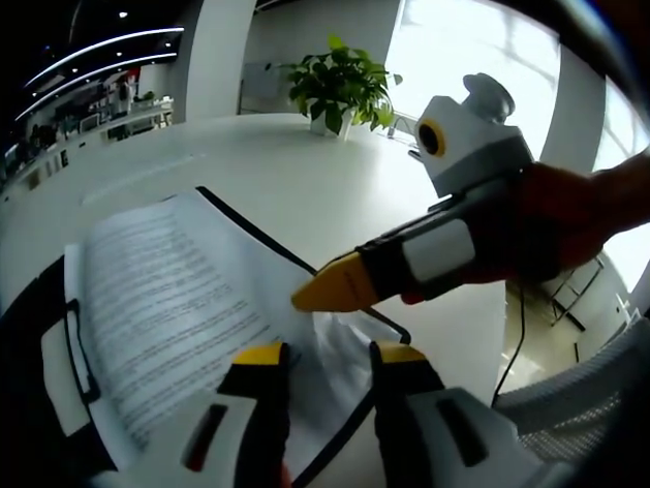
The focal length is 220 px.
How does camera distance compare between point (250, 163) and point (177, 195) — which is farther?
point (250, 163)

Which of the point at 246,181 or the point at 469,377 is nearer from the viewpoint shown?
the point at 469,377

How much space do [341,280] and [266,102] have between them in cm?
341.2

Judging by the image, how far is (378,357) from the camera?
0.306ft

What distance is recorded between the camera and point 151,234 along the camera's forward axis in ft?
0.552

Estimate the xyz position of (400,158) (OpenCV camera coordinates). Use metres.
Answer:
(0.234, -0.266, 0.614)

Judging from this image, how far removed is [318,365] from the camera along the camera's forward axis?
0.372 ft

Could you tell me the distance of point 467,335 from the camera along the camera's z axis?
6.04 inches

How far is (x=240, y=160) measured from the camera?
0.374 metres

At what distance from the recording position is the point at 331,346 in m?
0.123

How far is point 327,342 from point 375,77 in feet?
2.477

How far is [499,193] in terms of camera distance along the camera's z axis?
0.080 meters

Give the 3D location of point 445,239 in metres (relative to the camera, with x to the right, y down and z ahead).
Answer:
(0.053, -0.002, 0.085)

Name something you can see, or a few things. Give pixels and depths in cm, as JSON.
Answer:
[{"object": "top page", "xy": [334, 335], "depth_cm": 12.9}, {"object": "potted plant", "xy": [340, 85], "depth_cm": 50.9}]

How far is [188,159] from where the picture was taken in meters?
0.357

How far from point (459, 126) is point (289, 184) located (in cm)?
26.1

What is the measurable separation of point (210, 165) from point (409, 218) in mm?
351

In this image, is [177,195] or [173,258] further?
[177,195]
